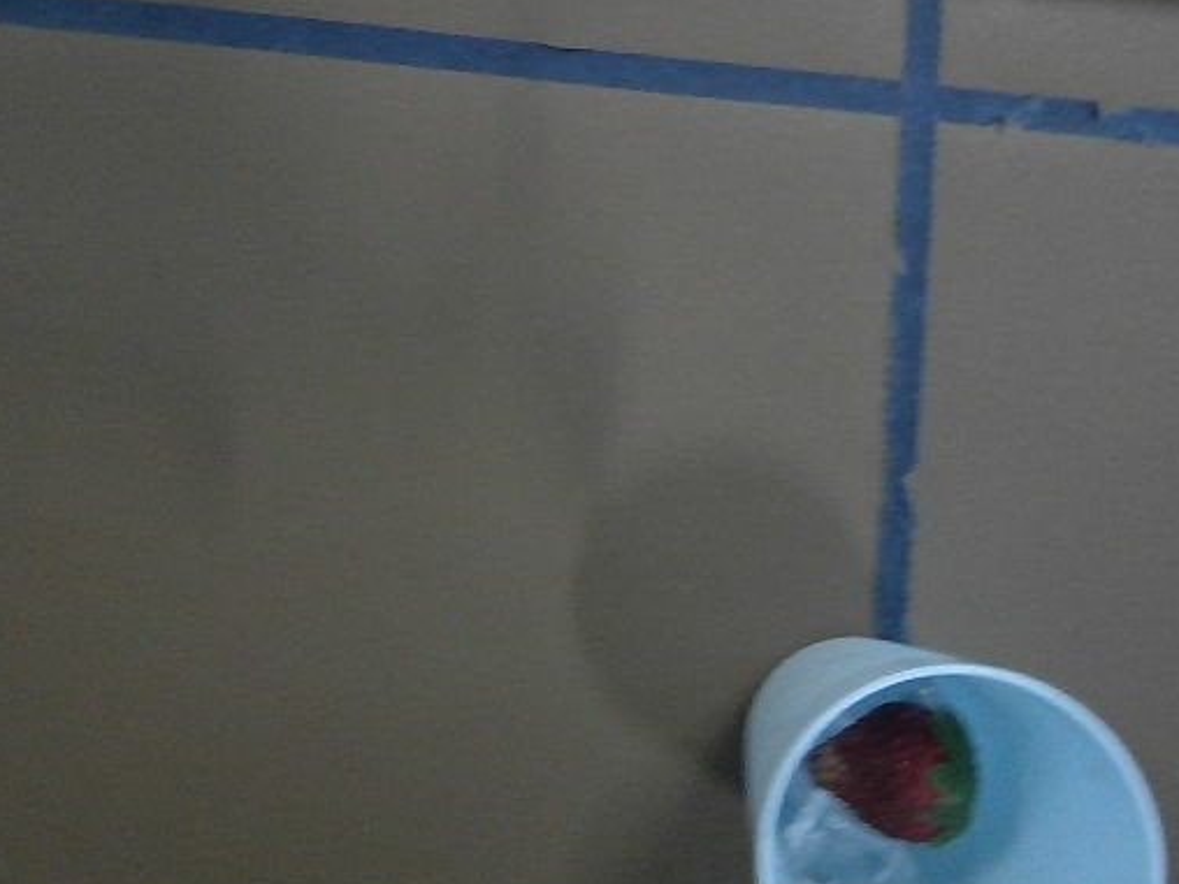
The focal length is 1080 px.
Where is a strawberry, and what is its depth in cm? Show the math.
Position in the image: (897, 766)
Edge pixels: (880, 831), (906, 701)
Size in pixels = sqrt((906 - 880)**2 + (831 - 701)**2) = 133 px
True size ~ 3.2 cm
Depth = focal length * true size / size in pixels = 1080 * 3.2 / 133 = 26.0 cm
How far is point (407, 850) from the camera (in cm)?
28.1
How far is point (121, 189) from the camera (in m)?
0.282
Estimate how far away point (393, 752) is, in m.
0.281
